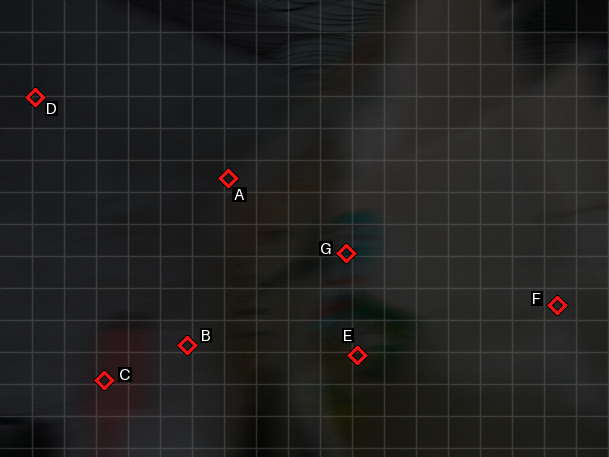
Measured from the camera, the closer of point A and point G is point G.
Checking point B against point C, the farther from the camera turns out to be point B.
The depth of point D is 27.7 cm.
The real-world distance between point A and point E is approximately 27.1 cm.
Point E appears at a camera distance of 24.3 cm.
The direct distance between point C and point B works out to 8.3 cm.
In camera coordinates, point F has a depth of 23.4 cm.
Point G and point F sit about 17.1 cm from each other.
